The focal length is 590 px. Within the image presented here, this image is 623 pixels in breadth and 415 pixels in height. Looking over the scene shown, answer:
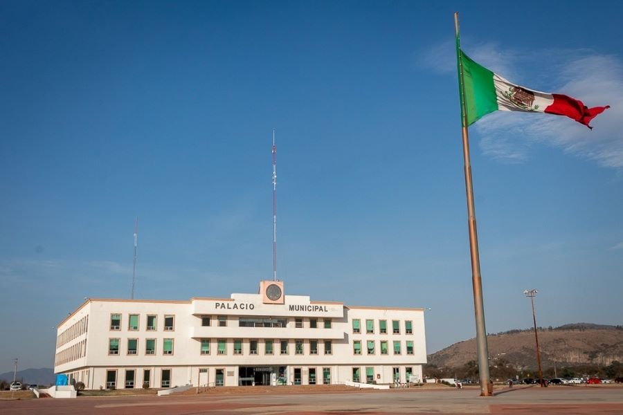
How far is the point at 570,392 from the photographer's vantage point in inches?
1363

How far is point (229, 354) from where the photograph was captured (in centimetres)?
7281

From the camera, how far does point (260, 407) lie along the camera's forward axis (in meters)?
26.0

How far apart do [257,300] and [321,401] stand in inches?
1767

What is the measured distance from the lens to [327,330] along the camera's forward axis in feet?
255

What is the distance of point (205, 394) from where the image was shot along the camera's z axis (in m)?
55.8

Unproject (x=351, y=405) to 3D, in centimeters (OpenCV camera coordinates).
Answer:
(169, 826, 2439)

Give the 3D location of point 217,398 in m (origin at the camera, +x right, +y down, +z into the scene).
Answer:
(-6.99, 14.27, 43.66)

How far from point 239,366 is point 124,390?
1453 cm

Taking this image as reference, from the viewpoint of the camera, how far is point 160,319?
70875mm

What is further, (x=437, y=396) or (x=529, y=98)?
(x=437, y=396)

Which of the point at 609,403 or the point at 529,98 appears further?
the point at 529,98

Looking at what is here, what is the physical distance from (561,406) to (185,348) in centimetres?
5750

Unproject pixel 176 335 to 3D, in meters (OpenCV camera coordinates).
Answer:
(-16.45, 15.61, 71.19)

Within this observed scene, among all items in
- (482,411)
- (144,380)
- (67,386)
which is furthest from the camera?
(144,380)

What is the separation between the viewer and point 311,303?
253 feet

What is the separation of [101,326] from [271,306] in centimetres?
2048

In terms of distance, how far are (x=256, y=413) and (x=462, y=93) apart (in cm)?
1820

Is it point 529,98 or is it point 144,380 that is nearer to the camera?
point 529,98

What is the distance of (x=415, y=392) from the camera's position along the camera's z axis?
46344 mm

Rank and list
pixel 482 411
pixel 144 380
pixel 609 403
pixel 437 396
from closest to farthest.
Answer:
pixel 482 411, pixel 609 403, pixel 437 396, pixel 144 380

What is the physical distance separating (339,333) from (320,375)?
19.8ft

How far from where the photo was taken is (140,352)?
2726 inches
